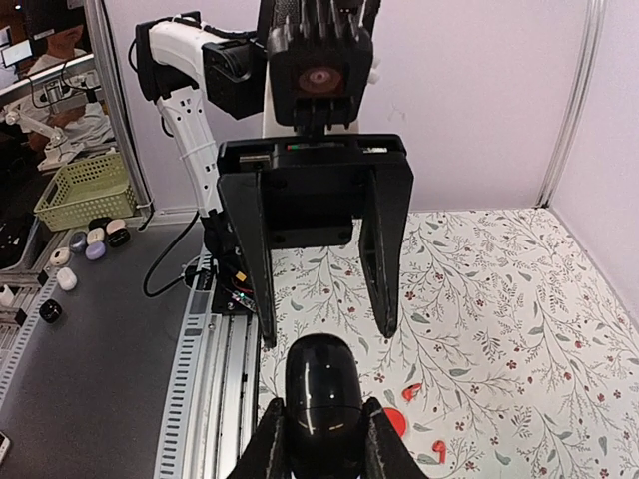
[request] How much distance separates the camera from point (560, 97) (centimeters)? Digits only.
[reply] 62.3
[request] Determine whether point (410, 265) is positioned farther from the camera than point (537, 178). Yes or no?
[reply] no
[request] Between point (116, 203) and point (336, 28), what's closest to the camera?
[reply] point (336, 28)
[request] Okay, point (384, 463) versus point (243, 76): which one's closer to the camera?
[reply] point (384, 463)
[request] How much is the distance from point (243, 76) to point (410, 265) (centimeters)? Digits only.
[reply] 47.0
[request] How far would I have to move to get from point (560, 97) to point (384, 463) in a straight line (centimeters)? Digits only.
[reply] 87.9
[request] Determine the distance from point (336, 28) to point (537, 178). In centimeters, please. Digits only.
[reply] 88.4
